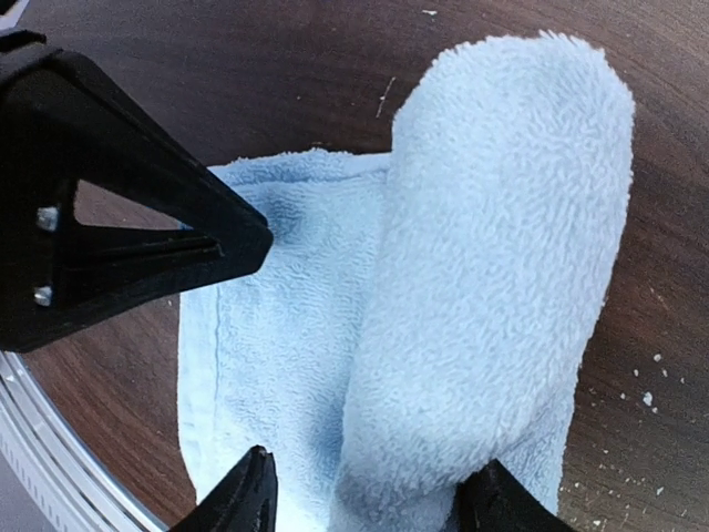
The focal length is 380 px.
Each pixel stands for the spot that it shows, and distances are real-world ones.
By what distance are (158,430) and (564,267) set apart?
7.31 inches

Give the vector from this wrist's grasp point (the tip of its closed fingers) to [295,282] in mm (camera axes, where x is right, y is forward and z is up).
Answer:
(-24, 34, 48)

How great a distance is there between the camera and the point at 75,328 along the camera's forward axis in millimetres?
76

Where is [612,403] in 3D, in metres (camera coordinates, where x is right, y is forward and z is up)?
(0.090, 0.107, -0.050)

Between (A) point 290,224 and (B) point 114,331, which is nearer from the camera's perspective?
(A) point 290,224

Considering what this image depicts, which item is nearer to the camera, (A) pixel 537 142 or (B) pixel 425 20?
(A) pixel 537 142

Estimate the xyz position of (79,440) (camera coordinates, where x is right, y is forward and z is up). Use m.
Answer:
(-0.181, 0.176, -0.114)

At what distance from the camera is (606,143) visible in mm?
71

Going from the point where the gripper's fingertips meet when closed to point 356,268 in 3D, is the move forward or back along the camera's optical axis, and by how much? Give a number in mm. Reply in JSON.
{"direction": "forward", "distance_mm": 28}

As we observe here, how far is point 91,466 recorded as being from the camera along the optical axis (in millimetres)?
173

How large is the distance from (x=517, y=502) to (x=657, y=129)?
13.4 centimetres

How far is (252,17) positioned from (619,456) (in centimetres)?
24.7

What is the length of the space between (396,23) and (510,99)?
8.4 cm

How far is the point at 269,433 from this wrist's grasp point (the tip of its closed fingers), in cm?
5.1

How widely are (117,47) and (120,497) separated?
0.922ft

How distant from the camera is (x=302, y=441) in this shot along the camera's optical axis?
0.124m

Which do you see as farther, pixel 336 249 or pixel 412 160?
pixel 336 249

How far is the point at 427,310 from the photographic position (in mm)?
83

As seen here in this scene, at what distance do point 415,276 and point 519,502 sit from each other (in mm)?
55

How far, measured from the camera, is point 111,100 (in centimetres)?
7.0

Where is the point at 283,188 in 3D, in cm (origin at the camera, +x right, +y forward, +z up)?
(-2.7, 12.7, 2.6)

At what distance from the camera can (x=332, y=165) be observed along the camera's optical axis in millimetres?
124

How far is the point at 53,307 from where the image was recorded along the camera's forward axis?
0.225ft

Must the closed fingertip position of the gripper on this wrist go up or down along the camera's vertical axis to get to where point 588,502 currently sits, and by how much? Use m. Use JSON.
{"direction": "down", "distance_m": 0.038}

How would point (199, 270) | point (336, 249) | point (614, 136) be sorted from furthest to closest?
point (336, 249) → point (199, 270) → point (614, 136)

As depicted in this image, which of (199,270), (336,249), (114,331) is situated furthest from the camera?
(114,331)

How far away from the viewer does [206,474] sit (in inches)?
5.54
